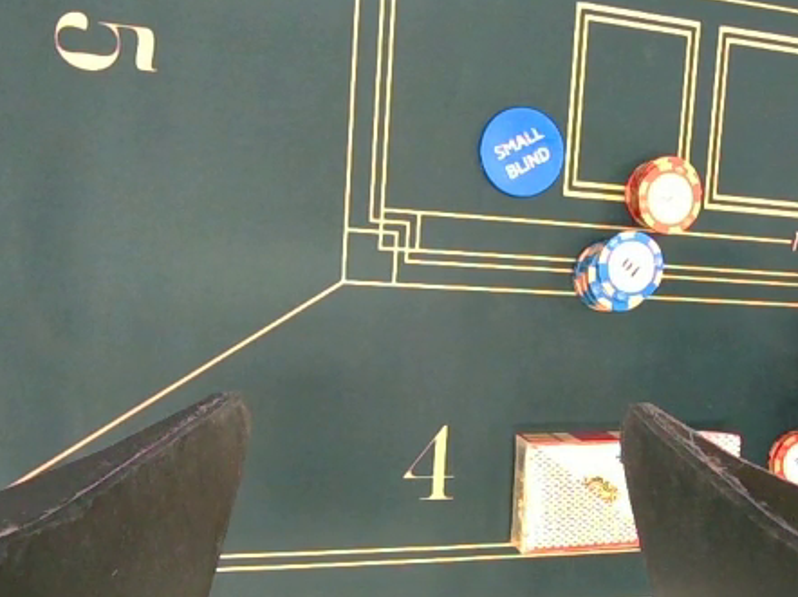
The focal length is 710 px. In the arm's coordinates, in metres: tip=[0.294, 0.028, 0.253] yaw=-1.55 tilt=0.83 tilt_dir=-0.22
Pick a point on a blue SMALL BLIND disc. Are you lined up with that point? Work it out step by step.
Blue SMALL BLIND disc: pixel (520, 146)
Going straight down, the gripper lands at: (336, 329)
Offset right in the picture ≈ 0.099 m
Offset up in the picture ≈ 0.101 m
Picture right, in the arm's axes = (cos(yaw), sin(yaw)) = (cos(-1.55), sin(-1.55)) = (0.021, -1.000)
Picture up, in the arm's axes = (-sin(yaw), cos(yaw)) = (1.000, 0.021)
Move = offset right × picture right + offset up × picture up = 0.099 × (0.021, -1.000) + 0.101 × (1.000, 0.021) = (0.103, -0.097) m
New position = tip + move = (0.294, 0.028) + (0.103, -0.097) = (0.397, -0.069) m
Distance to move = √(0.103² + (-0.097)²) = 0.141 m
Lined up (within 0.02 m)? 0.141 ≥ 0.02, so no
